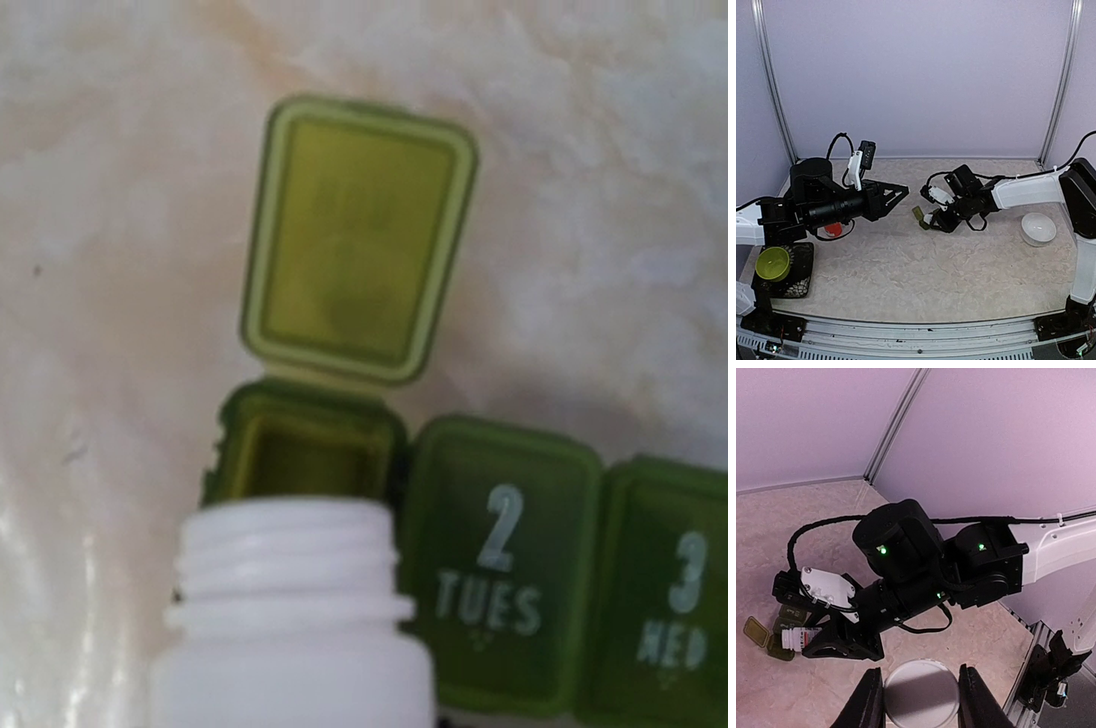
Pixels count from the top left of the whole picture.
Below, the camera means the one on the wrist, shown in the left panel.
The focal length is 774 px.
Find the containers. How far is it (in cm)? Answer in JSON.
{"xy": [501, 555], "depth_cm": 10.3}
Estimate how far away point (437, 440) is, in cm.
10.9
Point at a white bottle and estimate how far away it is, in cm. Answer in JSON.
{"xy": [293, 638], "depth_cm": 7.8}
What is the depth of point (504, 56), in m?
0.15
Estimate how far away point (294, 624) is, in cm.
7.9
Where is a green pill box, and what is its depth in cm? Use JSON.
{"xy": [515, 584], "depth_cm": 10.1}
